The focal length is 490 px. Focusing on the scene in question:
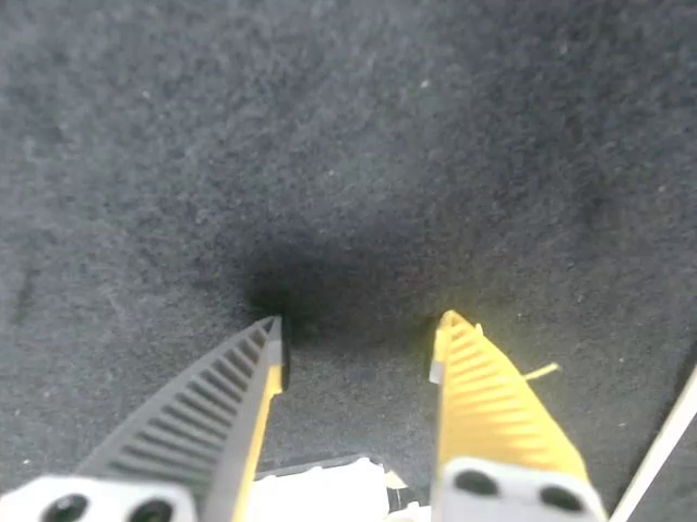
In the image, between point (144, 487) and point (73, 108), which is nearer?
point (144, 487)

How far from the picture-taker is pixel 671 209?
12.1 cm

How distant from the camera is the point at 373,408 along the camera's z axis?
0.536ft

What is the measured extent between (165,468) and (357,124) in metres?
0.072

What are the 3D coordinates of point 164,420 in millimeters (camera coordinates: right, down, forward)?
(-33, 28, 88)

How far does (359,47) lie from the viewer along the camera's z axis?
92 mm

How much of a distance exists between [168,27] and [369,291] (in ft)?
0.249

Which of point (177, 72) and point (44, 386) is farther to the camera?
point (44, 386)

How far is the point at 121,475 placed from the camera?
0.077 metres

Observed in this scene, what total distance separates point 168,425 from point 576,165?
9.9 centimetres

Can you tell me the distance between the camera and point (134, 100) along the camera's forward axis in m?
0.095

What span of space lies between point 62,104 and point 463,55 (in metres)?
0.077

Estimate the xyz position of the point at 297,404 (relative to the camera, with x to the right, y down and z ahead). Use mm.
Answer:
(-16, 46, 160)

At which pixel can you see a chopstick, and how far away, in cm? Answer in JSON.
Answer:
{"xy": [659, 459], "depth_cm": 19.4}

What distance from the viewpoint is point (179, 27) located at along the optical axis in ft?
0.288

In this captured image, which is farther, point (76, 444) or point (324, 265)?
point (76, 444)

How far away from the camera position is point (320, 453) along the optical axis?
0.179m

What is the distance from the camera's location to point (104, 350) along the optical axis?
0.138 m
